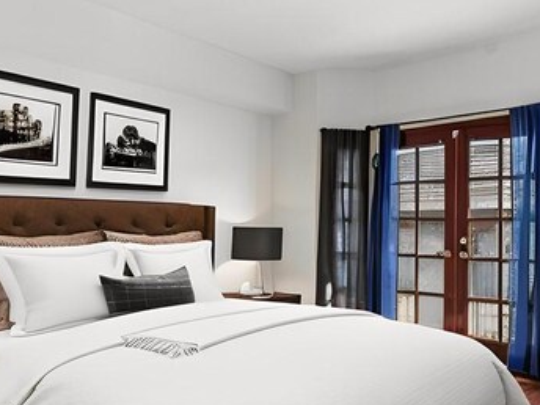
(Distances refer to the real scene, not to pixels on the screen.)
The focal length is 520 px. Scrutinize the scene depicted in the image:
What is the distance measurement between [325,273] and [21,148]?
8.57ft

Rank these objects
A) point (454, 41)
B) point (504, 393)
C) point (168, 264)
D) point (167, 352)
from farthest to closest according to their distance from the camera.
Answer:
point (454, 41)
point (168, 264)
point (504, 393)
point (167, 352)

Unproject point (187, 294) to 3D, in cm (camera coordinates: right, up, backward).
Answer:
(-48, -54, -307)

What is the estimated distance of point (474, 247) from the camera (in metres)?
4.13

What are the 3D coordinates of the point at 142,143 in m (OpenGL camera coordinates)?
(-0.96, 0.44, -3.98)

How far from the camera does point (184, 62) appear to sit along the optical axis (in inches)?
160

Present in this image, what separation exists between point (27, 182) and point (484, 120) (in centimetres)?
338

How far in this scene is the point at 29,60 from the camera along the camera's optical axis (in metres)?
3.38

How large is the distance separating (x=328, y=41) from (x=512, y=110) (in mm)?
1503

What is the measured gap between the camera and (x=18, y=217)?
125 inches

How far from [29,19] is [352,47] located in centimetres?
236

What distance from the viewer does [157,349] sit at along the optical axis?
2005mm

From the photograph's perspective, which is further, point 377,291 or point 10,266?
point 377,291

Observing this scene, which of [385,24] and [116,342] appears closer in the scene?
[116,342]

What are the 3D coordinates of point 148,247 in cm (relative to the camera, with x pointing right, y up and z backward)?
(-78, -29, -340)

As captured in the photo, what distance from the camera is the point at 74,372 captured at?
1849 millimetres

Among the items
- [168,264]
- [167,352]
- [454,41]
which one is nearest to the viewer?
[167,352]

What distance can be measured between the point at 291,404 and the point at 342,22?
2.94m

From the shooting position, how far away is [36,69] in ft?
11.2

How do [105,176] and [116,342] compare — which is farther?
[105,176]

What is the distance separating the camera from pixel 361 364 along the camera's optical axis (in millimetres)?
1953

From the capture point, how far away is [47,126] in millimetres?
3451

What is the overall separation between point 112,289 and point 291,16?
2198 millimetres
